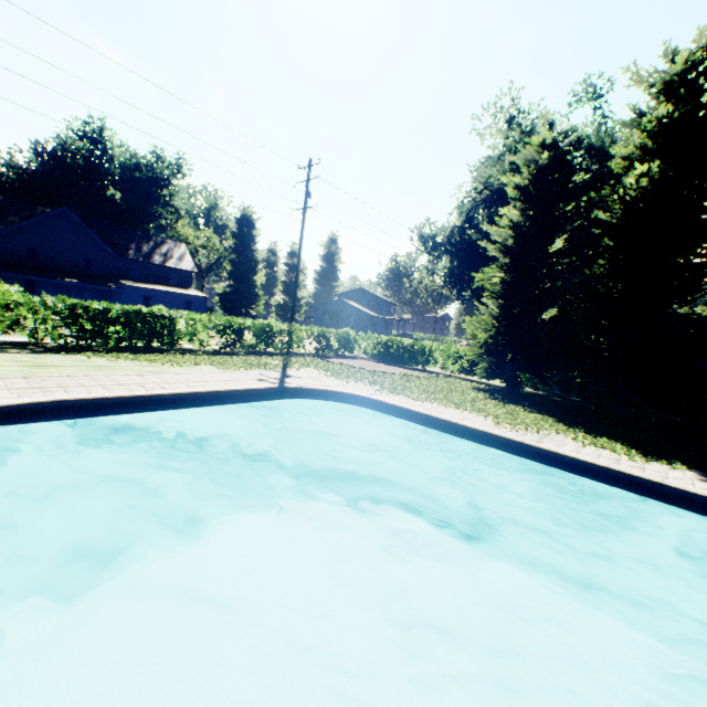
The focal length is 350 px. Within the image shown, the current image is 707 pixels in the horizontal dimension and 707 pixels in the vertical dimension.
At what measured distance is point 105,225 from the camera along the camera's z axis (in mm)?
46750

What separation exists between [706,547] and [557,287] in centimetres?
1139

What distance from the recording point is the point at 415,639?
18.8 ft

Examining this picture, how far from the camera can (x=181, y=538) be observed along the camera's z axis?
25.7 ft

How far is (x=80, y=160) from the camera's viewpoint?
5612 cm

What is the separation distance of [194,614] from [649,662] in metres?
7.37

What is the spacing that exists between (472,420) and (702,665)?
5745 mm

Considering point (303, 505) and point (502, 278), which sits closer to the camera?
point (303, 505)

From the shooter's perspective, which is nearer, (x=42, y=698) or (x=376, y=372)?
(x=42, y=698)

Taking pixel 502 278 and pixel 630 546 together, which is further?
pixel 502 278

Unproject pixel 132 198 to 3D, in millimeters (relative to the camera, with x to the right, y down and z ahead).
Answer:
(-34206, -23970, 54594)

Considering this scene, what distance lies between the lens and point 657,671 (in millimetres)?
5516

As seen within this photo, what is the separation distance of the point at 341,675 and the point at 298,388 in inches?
288

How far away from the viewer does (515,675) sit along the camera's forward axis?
5227 millimetres

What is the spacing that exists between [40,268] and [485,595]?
5043 centimetres

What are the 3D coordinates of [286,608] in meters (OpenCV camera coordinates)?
(-1.16, 4.41, 6.12)

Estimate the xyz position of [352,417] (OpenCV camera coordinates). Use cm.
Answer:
(-2, 206, 1148)

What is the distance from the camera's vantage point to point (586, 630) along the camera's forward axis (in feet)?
20.4

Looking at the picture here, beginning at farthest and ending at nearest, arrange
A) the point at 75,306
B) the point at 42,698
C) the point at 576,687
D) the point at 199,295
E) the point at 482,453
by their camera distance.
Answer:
the point at 199,295
the point at 75,306
the point at 482,453
the point at 576,687
the point at 42,698

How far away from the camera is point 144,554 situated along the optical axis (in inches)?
284

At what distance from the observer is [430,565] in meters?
7.68

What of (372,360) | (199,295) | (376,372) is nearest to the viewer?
(376,372)

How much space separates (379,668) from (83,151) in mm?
77729
